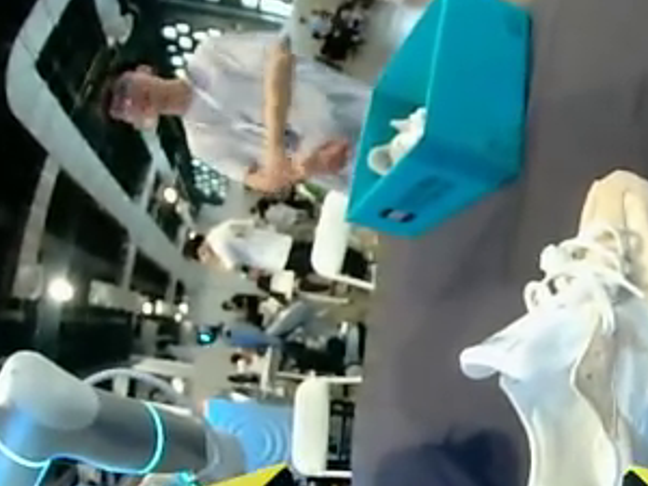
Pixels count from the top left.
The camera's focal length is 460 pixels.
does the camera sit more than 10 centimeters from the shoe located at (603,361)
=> yep
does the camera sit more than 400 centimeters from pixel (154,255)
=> yep
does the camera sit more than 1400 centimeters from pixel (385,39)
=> nope
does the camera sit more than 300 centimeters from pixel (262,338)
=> yep
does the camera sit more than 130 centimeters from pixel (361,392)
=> nope
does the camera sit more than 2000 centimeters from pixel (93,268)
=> nope
